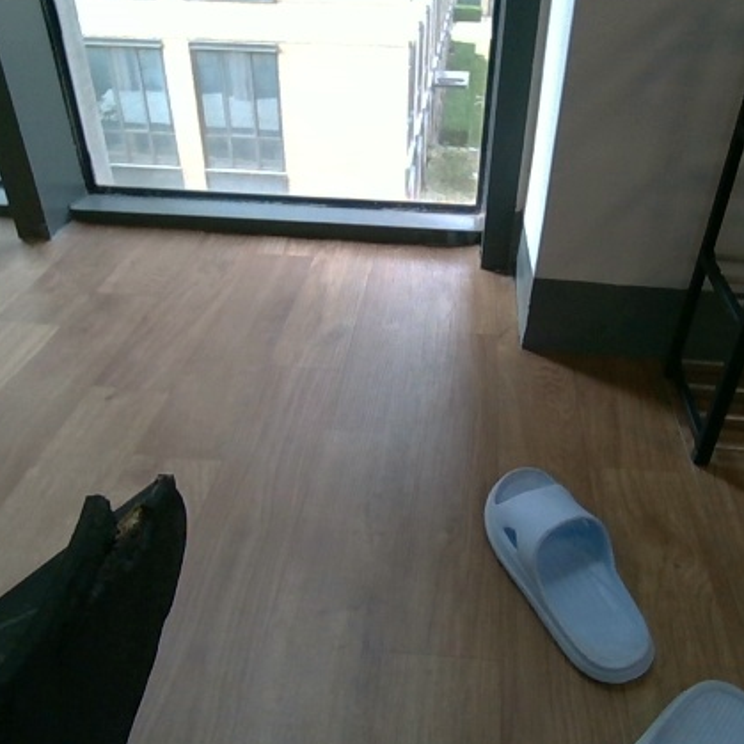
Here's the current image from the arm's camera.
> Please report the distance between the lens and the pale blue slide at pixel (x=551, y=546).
Somewhere near 68.6 cm.
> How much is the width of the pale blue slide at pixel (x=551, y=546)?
Somewhere near 9.5 cm.
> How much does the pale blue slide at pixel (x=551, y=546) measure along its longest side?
Around 23.8 cm long.
